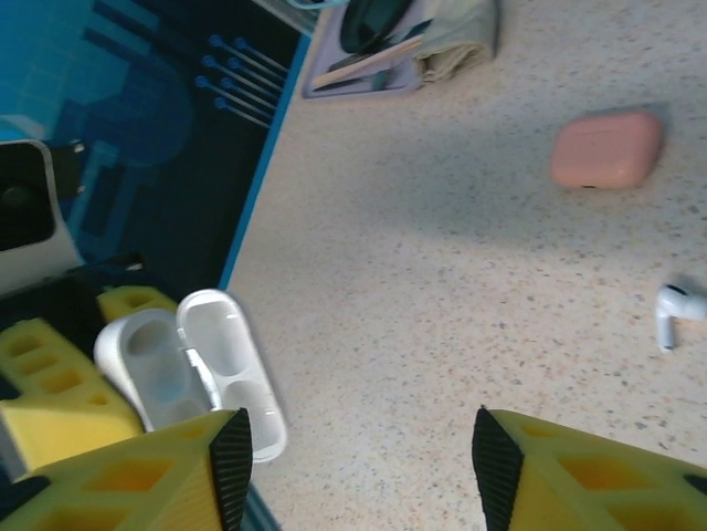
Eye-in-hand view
Ignoring sideways offset, the white case @ [188, 376] is ahead of the fingertips along the approach axis by 3.9cm.
To be in line with the white case @ [188, 376], the fingertips should slide 5.4cm left.
